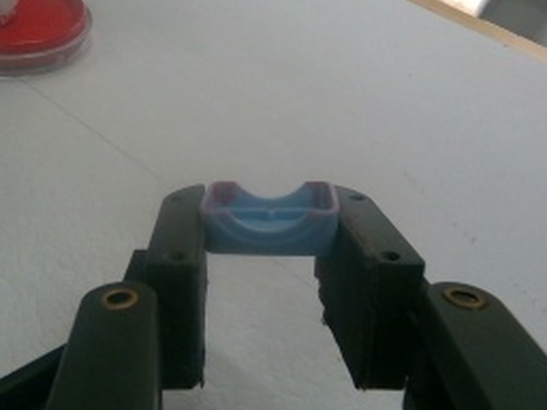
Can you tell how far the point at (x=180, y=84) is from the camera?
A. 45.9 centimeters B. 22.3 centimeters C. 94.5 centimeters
B.
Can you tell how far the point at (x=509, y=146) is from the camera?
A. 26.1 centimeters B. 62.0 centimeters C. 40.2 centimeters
A.
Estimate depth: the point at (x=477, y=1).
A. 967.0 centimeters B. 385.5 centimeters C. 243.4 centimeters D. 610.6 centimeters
C.
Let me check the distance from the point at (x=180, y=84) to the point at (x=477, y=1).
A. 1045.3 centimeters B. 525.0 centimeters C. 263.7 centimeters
C.
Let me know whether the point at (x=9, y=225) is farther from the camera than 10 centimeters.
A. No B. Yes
B.
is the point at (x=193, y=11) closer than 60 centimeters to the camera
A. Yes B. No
A.
